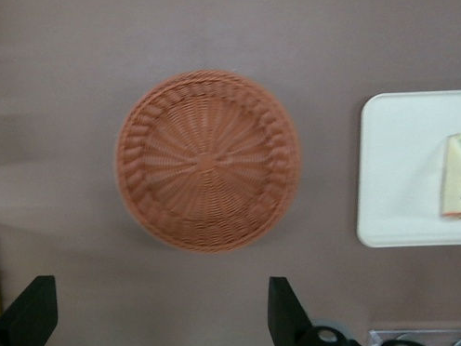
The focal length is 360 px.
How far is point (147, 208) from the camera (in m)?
0.61
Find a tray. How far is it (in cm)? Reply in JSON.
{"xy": [402, 172], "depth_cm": 61.3}
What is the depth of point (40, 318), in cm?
13.4
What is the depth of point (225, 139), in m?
0.60
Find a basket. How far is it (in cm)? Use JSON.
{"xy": [206, 158], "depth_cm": 61.1}
